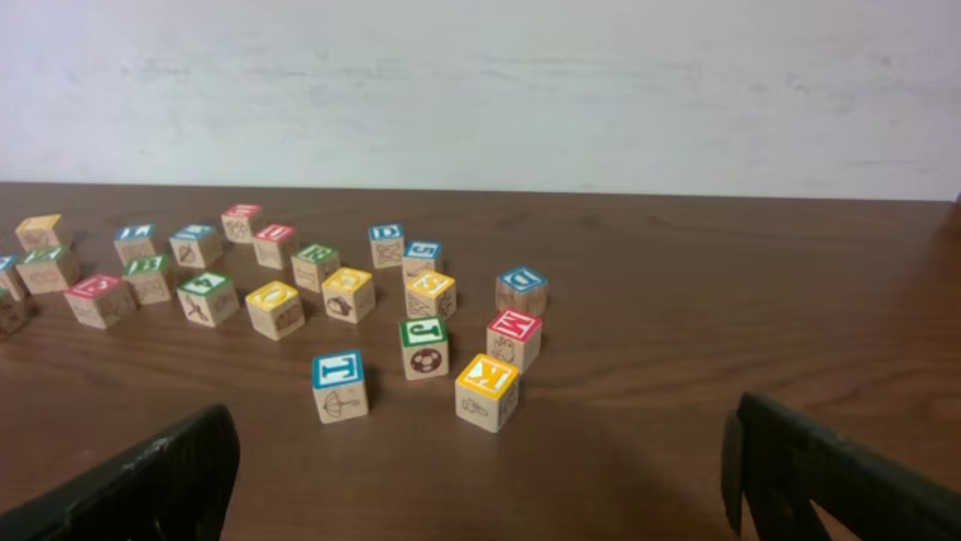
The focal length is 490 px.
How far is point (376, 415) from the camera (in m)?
0.309
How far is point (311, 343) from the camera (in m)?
0.368
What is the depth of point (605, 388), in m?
0.328
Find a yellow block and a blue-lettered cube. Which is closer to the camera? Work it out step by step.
Yellow block: at (488, 376), depth ~ 29.7 cm
Blue-lettered cube: at (521, 284), depth ~ 38.2 cm
Depths: 29.7 < 38.2
Closer: yellow block
